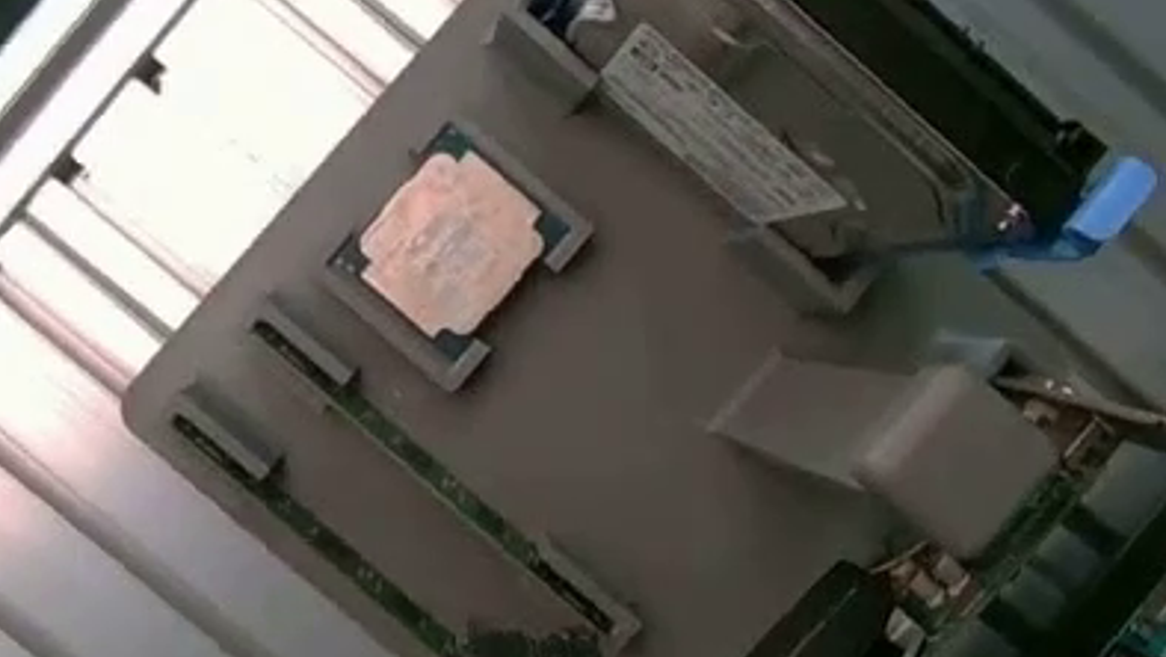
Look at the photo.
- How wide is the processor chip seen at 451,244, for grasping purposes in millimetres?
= 44
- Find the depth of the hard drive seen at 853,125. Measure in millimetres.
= 223
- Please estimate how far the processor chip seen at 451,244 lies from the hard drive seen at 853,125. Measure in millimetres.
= 142
